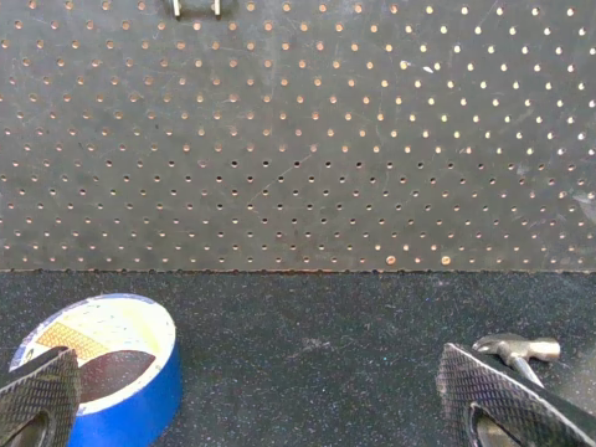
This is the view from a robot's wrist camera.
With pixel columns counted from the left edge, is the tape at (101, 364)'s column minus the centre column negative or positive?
negative

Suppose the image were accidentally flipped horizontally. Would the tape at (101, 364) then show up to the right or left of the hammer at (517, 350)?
right

